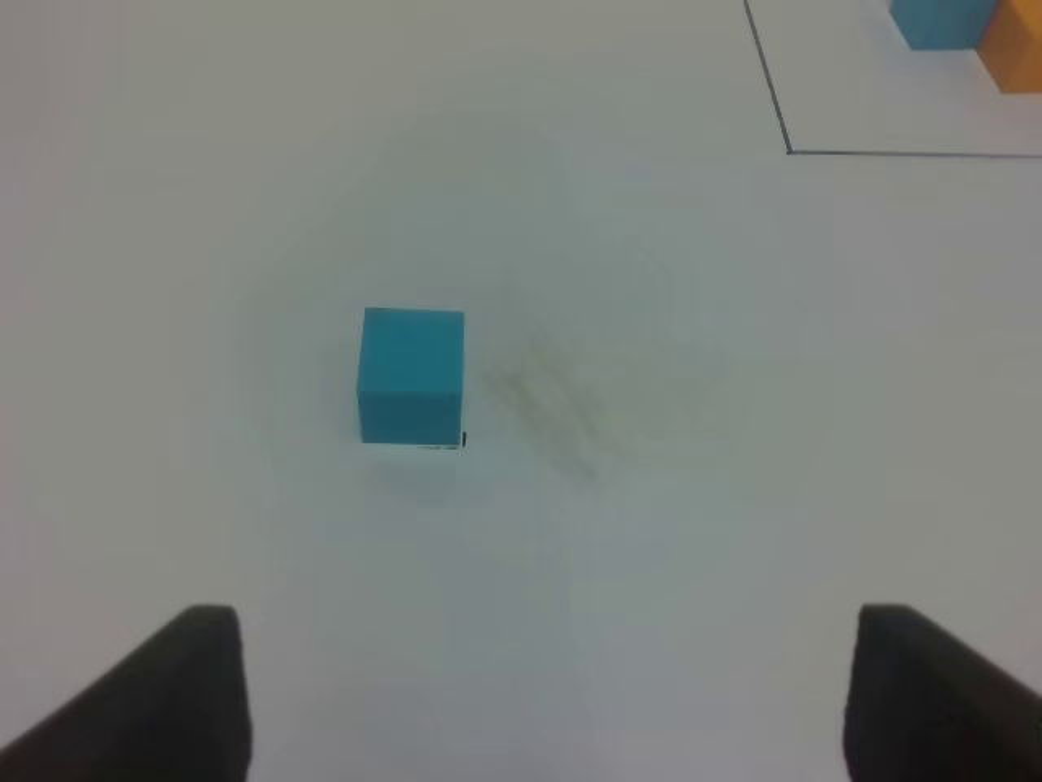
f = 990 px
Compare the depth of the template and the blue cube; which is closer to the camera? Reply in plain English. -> It's the blue cube.
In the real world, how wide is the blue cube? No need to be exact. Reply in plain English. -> I'd say 4 centimetres.
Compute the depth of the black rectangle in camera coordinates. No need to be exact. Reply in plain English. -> I'd estimate 52 centimetres.
